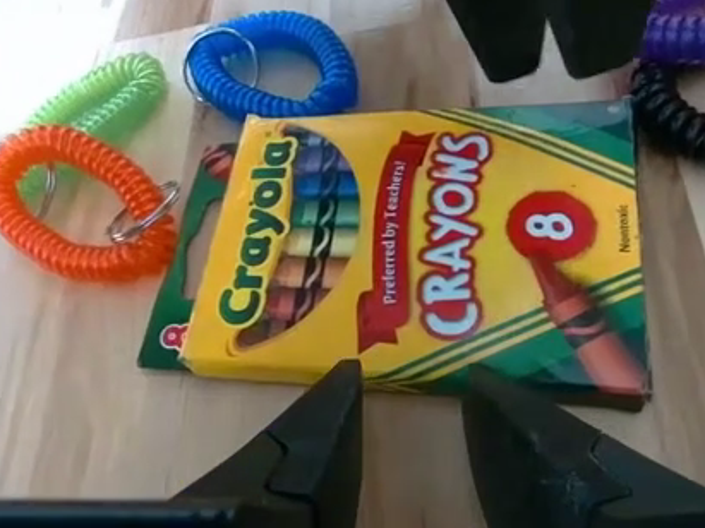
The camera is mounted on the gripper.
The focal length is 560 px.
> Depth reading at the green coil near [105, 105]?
0.182m
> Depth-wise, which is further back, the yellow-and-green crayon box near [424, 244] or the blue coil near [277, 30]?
the blue coil
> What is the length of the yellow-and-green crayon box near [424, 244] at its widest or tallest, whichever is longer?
0.113m
